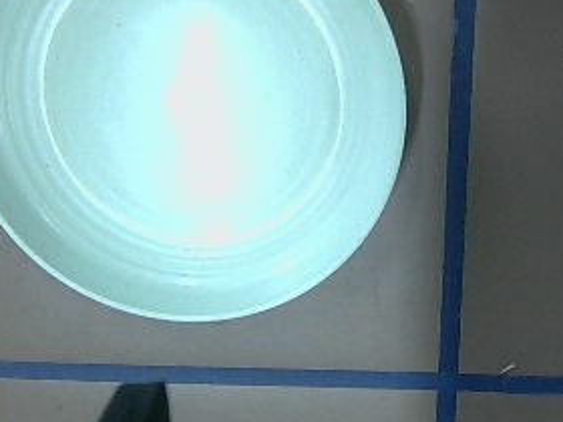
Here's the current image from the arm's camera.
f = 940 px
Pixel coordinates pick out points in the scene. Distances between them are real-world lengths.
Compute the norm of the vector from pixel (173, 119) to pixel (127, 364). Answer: 0.133 metres.
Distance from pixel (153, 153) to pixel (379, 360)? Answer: 0.150 metres.
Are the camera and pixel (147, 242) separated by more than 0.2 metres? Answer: Yes.
